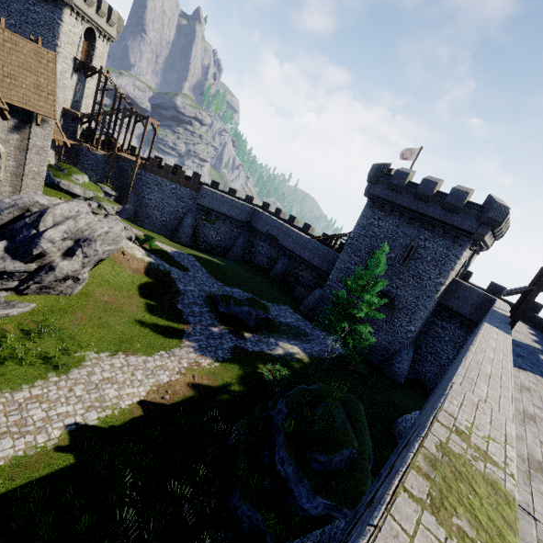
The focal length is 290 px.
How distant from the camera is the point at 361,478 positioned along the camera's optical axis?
40.8 ft

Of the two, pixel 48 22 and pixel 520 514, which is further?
pixel 48 22

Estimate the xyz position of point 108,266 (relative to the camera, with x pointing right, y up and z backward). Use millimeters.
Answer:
(-11646, 345, -21363)

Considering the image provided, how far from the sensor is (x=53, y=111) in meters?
16.6

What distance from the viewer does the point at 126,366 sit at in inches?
625

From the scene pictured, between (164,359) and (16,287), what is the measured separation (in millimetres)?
8395

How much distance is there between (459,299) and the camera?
26.0m

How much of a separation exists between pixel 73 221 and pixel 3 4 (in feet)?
119

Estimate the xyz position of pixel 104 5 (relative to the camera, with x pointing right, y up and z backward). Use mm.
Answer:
(-20392, 32592, -36011)

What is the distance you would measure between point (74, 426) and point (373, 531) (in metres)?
14.0

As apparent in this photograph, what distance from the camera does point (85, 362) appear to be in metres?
15.1

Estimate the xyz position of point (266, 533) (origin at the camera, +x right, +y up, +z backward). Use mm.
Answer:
(-152, -9546, -10844)

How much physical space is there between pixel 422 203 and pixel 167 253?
25.5 m

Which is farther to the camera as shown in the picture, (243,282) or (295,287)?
(295,287)

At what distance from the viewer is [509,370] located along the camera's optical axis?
22.6 feet

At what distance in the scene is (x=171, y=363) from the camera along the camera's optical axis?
685 inches

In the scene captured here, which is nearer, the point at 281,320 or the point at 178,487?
the point at 178,487

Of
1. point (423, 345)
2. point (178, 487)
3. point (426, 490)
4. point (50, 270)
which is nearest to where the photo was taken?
point (426, 490)

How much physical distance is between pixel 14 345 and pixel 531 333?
3173cm

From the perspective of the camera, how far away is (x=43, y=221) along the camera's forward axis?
15067 mm

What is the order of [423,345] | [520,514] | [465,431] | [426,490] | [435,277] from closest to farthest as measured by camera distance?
[426,490] → [465,431] → [520,514] → [435,277] → [423,345]

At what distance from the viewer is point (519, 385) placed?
946 cm

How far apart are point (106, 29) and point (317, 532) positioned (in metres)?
54.5
